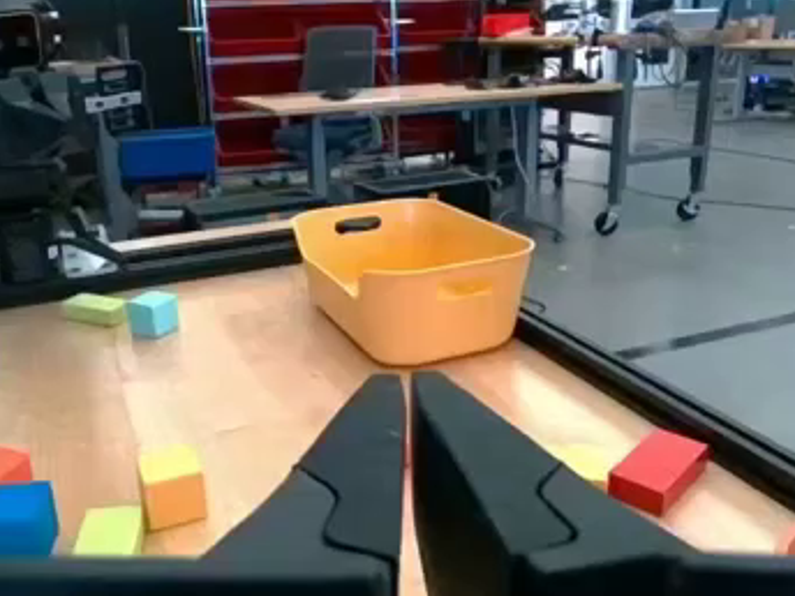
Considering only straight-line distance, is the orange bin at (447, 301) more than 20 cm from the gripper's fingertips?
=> yep
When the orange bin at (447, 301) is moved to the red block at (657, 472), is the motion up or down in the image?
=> down
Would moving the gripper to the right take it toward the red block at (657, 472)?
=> yep
